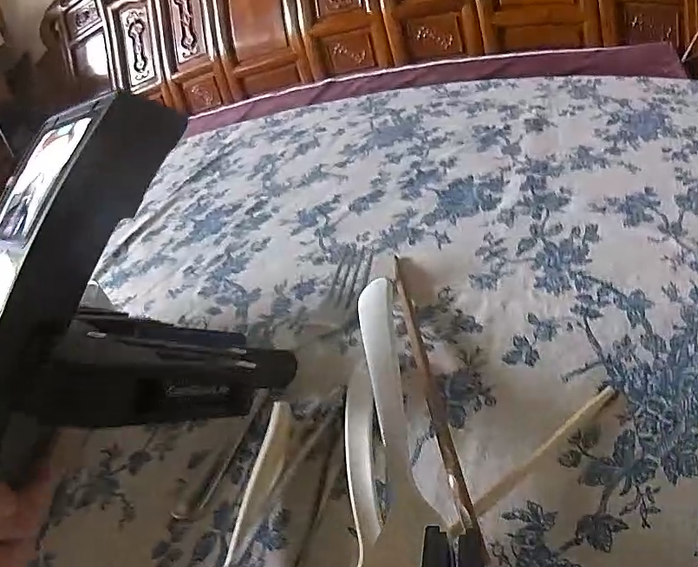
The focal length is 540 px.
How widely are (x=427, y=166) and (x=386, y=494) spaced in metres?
0.294

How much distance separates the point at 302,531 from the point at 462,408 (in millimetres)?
85

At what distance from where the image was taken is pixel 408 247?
33.2 cm

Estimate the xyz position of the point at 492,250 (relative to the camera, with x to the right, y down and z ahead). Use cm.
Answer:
(8.2, -2.1, 30.2)

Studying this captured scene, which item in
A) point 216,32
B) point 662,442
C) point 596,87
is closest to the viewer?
point 662,442

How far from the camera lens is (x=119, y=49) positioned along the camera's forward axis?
155.6 cm

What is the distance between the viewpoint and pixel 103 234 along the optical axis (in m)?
0.150

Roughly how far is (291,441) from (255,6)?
1.387m

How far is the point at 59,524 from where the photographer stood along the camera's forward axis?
247 mm

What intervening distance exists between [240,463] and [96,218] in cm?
13.8

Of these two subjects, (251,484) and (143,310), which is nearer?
(251,484)

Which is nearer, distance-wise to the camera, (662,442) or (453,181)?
(662,442)

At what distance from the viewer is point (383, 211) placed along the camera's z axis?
14.92 inches

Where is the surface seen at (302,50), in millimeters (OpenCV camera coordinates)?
(-143, -615, 1310)

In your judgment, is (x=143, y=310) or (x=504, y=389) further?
(x=143, y=310)

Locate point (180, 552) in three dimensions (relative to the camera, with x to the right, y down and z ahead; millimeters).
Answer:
(-79, 112, 206)

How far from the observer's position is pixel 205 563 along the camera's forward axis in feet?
0.650

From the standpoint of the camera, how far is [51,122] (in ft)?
0.627

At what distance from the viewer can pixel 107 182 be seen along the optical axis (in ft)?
0.486

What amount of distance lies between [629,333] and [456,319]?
0.086m

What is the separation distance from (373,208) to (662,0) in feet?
3.210

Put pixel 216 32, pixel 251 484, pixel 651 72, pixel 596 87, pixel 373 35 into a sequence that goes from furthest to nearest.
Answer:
pixel 216 32 > pixel 373 35 > pixel 651 72 > pixel 596 87 > pixel 251 484

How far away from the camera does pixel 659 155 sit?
349 millimetres
